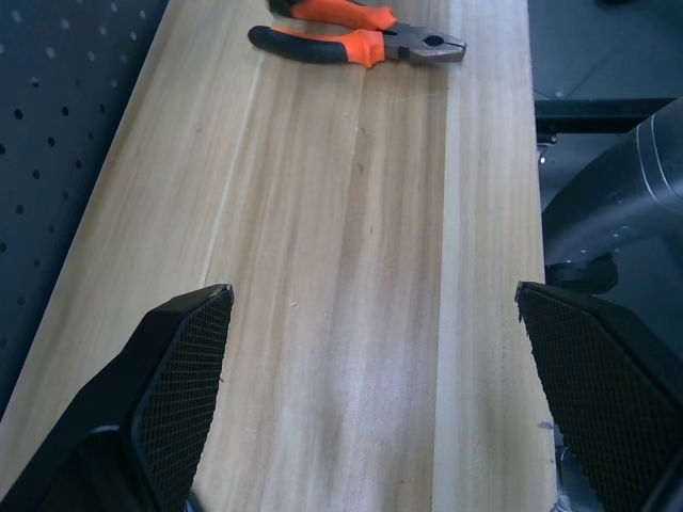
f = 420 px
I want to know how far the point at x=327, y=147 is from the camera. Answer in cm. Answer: Close to 26.9cm.
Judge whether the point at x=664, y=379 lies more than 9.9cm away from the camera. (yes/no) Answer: no
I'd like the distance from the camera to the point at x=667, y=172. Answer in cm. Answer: Around 33.3cm.
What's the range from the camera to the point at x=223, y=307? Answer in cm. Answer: Maybe 9.9cm.
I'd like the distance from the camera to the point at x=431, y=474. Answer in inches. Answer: Looks like 7.7in.
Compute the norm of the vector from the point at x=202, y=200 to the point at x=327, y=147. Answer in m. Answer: ~0.086m
